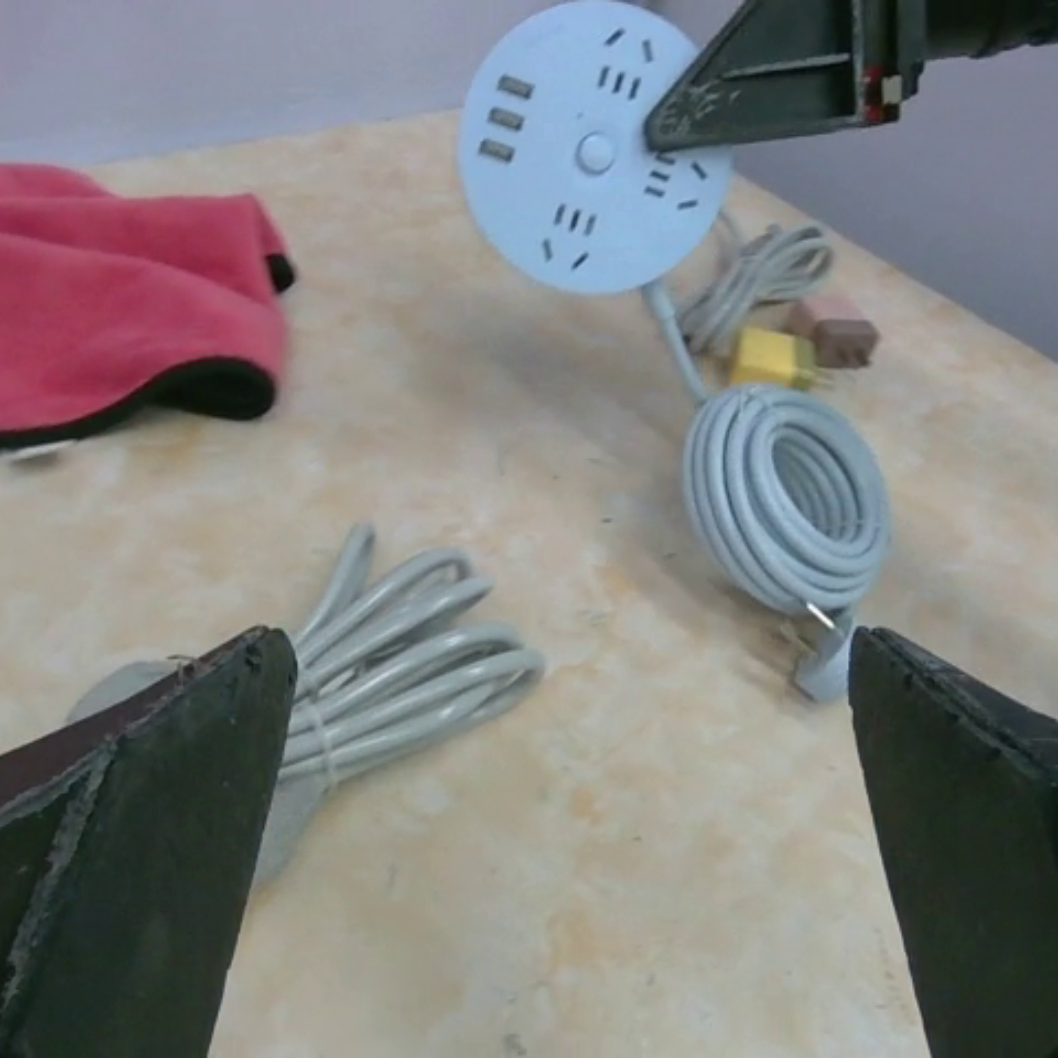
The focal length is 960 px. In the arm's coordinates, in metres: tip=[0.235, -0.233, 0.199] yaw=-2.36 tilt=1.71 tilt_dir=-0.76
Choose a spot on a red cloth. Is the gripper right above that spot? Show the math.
Red cloth: pixel (18, 298)
Where the gripper would land: below the picture
Offset right in the picture ≈ -0.229 m
Offset up in the picture ≈ 0.290 m
Picture right, in the arm's axes = (cos(yaw), sin(yaw)) = (cos(-2.36), sin(-2.36)) = (-0.710, -0.704)
Picture up, in the arm's axes = (-sin(yaw), cos(yaw)) = (0.704, -0.710)
Move = offset right × picture right + offset up × picture up = -0.229 × (-0.710, -0.704) + 0.290 × (0.704, -0.710) = (0.367, -0.045) m
Goal = tip + move = (0.235, -0.233) + (0.367, -0.045) = (0.602, -0.278) m
Length of the move = √(0.367² + (-0.045)²) = 0.370 m
Lined up (within 0.02 m)? 0.370 ≥ 0.02, so no
